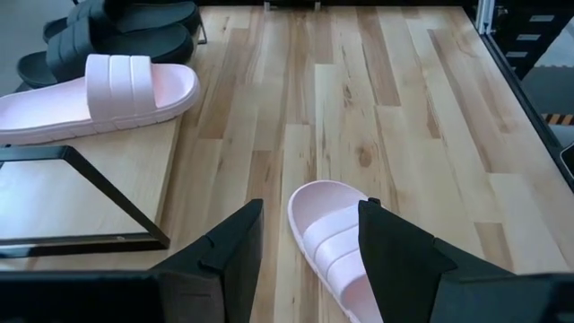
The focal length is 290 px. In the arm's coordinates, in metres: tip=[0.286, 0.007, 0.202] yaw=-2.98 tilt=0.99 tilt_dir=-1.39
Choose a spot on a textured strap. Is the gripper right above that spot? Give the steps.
Textured strap: pixel (118, 74)
Going straight down, the gripper lands at: (306, 316)
Offset right in the image ≈ -0.219 m
Offset up in the image ≈ 0.241 m
Image right, in the arm's axes = (cos(yaw), sin(yaw)) = (cos(-2.98), sin(-2.98)) = (-0.987, -0.161)
Image up, in the arm's axes = (-sin(yaw), cos(yaw)) = (0.161, -0.987)
Move = offset right × image right + offset up × image up = -0.219 × (-0.987, -0.161) + 0.241 × (0.161, -0.987) = (0.255, -0.203) m
Goal = tip + move = (0.286, 0.007) + (0.255, -0.203) = (0.541, -0.196) m
Distance to move = √(0.255² + (-0.203)²) = 0.326 m
Lined up (within 0.02 m)? 0.326 ≥ 0.02, so no
